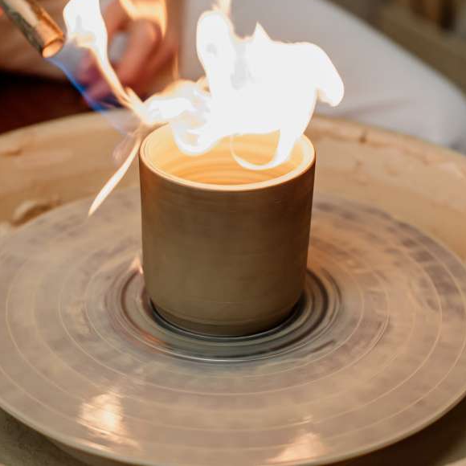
[request] What is the true length of the pot rim at (229, 188), not its size in pixels?
Options: 2 inches | 4 inches
[reply] 4 inches
[request] Tell me if the ceramic cylinder would slide into a 2 inches opening without touching the sides.
Options: Yes | No
[reply] No
[request] Measure the straight-line distance from the pot rim at (229, 188) to the ceramic cylinder at (224, 233). Use inches. Roughly is fine.
[reply] 1 inch
[request] How far does the camera sit from the torch nozzle?
Options: 8 inches | 58 inches | 30 inches | 15 inches
[reply] 30 inches
